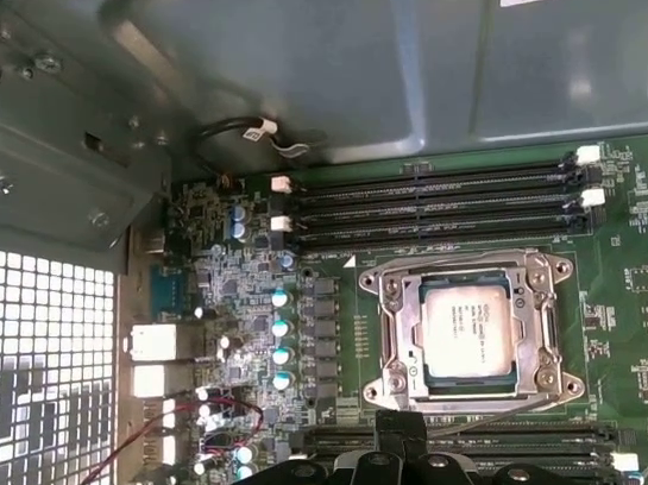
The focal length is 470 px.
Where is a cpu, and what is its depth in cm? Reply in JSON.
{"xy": [469, 331], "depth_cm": 22.0}
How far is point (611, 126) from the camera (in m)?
0.219
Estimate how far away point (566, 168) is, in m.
0.220
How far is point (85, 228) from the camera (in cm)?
19.1
